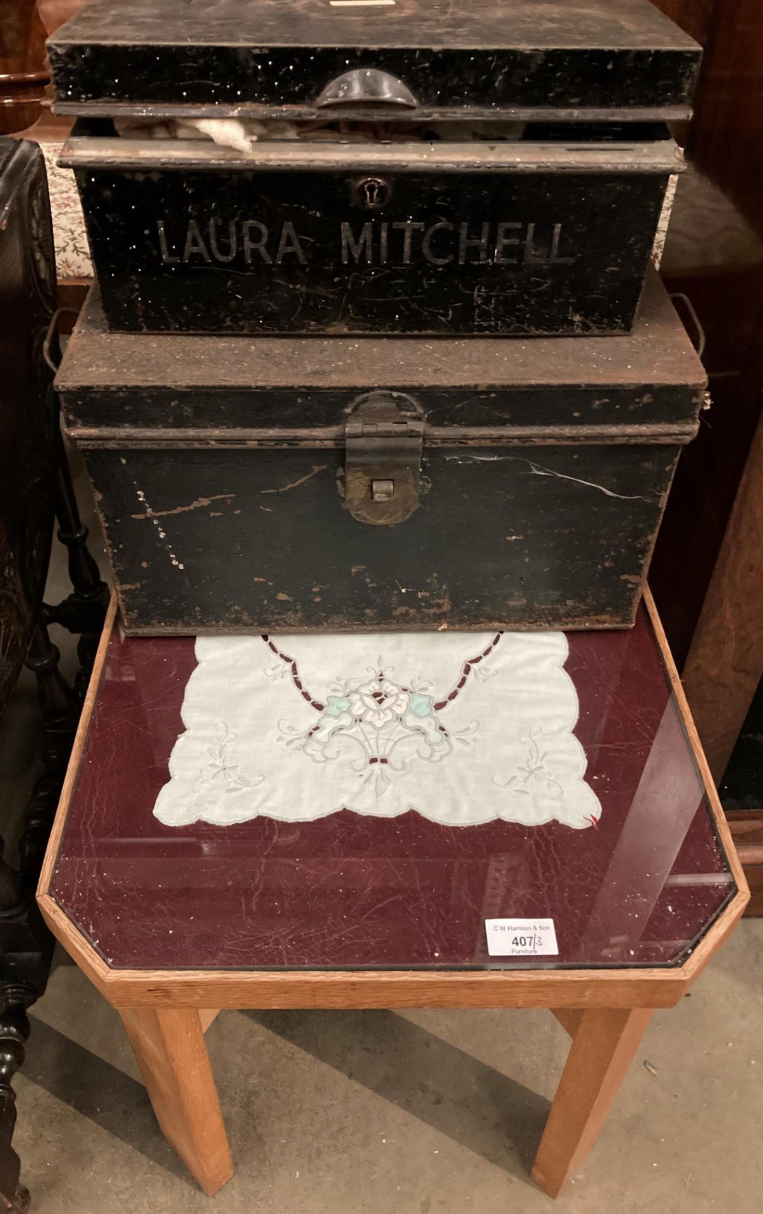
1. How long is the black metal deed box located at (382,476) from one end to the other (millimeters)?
400 mm
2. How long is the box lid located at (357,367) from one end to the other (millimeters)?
433 mm
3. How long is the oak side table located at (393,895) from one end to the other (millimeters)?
458 mm
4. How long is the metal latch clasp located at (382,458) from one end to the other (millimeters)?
89 mm
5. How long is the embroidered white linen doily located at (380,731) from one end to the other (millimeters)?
276 mm
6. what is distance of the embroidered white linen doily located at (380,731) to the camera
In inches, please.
41.1 in
